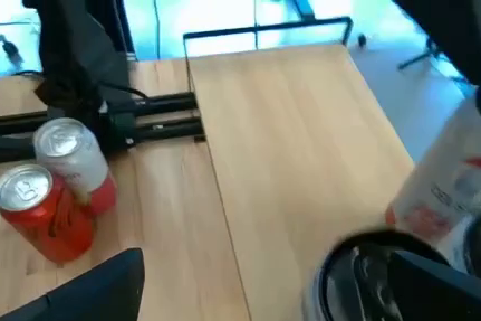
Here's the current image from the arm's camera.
### Would the red can at (37, 205) be on the right or left hand side of a person looking over the camera's shoulder?
a. left b. right
a.

### In the camera view, which side of the red can at (37, 205), right or left, faces away from the gripper?
a. right b. left
b.

